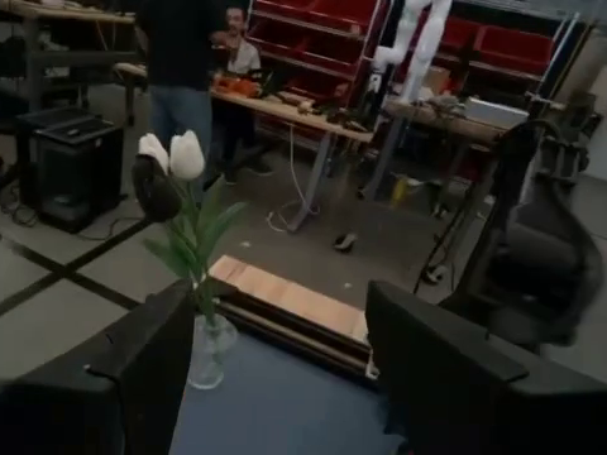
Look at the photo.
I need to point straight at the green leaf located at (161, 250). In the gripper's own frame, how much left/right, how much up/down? left by 100 mm, down by 105 mm
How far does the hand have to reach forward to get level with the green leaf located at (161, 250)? about 286 mm
